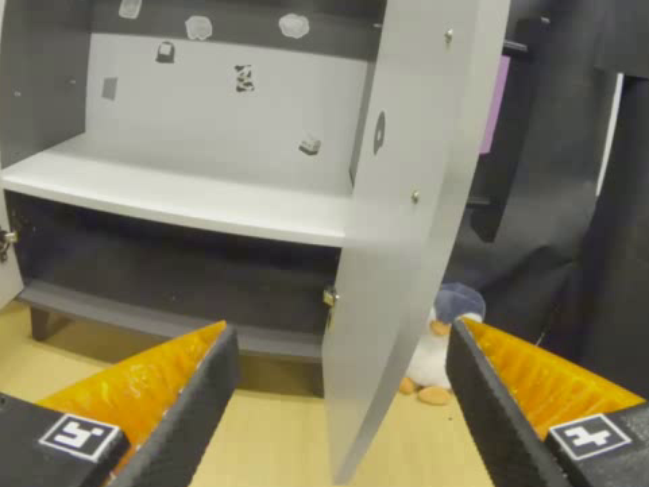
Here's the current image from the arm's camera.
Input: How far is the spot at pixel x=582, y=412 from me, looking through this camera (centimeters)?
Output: Approximately 8.8 centimeters.
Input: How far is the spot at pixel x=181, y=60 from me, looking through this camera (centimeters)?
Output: Approximately 63.6 centimeters.
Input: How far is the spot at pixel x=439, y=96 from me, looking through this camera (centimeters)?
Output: Approximately 21.1 centimeters.
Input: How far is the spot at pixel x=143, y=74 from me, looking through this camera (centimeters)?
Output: Approximately 64.5 centimeters.
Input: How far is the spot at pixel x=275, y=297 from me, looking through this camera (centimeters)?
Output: Approximately 72.7 centimeters.
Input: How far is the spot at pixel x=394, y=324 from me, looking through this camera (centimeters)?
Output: Approximately 26.0 centimeters.
